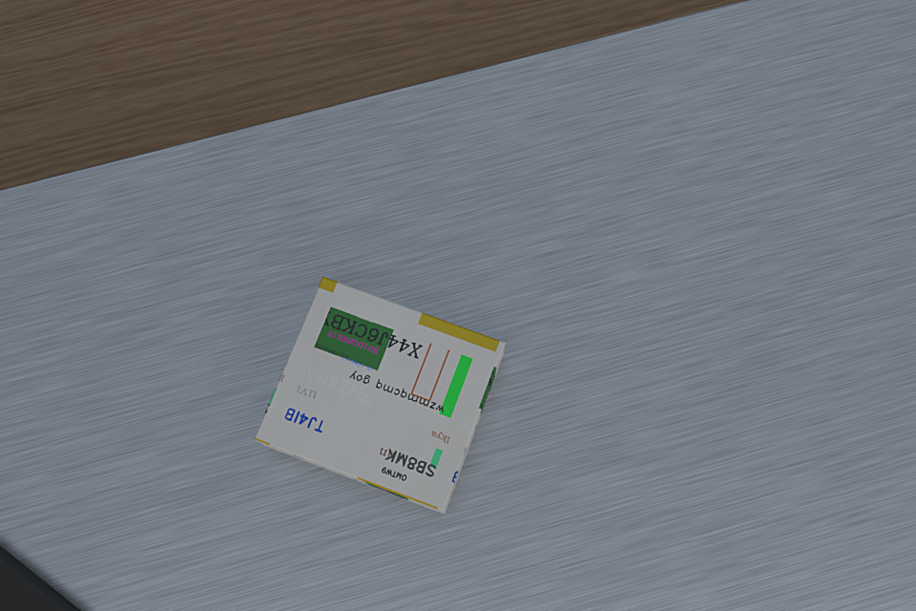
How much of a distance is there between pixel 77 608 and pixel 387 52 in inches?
35.83

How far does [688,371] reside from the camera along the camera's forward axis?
44.5 centimetres

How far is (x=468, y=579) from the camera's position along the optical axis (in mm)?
424

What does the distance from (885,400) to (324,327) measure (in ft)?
0.827

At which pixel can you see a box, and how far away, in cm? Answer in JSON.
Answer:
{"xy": [382, 394], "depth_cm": 41.5}

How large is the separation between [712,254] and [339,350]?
0.587 feet

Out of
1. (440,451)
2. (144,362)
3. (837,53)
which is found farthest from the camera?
(837,53)

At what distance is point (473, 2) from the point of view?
1229 mm

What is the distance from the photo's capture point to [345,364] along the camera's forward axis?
0.418 m

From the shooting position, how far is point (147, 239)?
18.20 inches

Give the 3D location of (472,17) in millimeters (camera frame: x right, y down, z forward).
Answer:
(18, -357, 1224)

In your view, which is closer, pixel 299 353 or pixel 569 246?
pixel 299 353

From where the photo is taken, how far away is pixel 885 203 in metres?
0.465

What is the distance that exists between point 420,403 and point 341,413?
0.033 meters

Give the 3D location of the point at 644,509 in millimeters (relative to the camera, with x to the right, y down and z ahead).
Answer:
(82, 89, 430)

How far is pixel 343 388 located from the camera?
416 mm

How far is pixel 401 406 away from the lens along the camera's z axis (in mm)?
414

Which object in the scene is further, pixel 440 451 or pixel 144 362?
pixel 144 362
